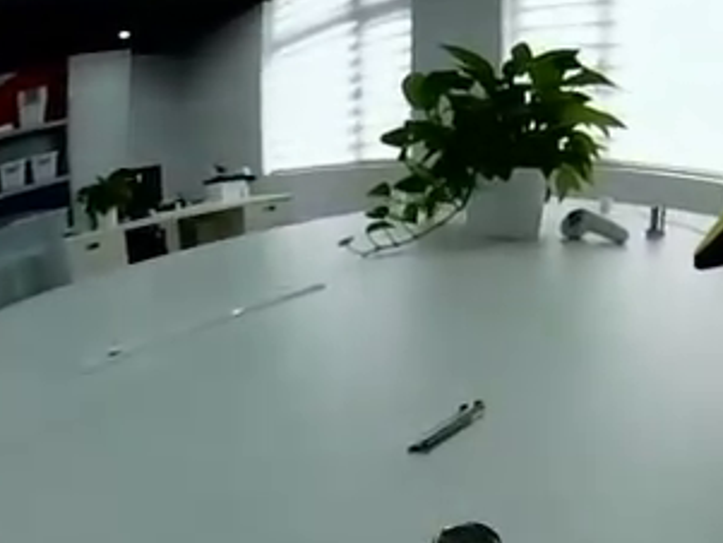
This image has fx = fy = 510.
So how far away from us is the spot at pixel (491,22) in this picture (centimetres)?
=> 256.4
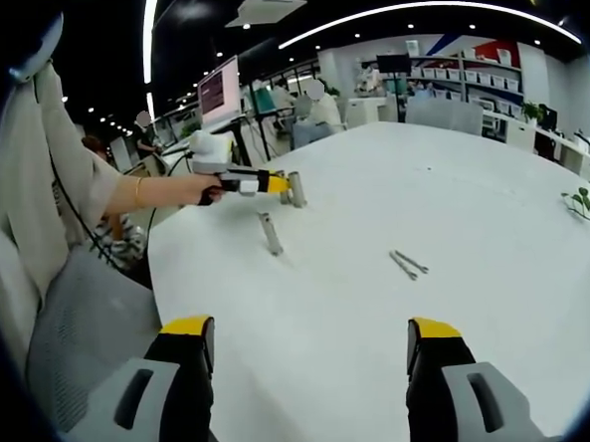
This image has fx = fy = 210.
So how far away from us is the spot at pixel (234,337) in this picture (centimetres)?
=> 19.3
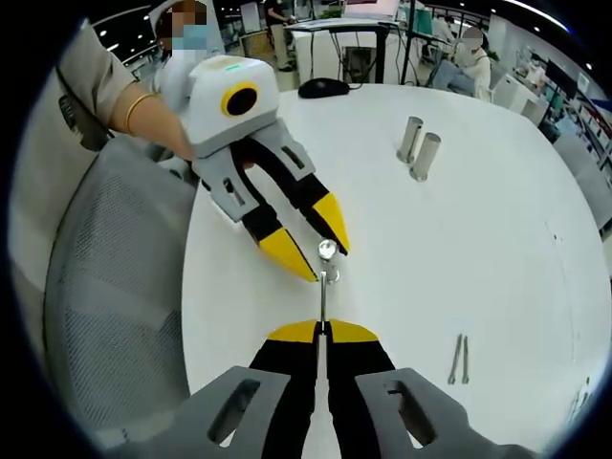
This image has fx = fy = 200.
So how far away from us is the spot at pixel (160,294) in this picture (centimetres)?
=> 19.4
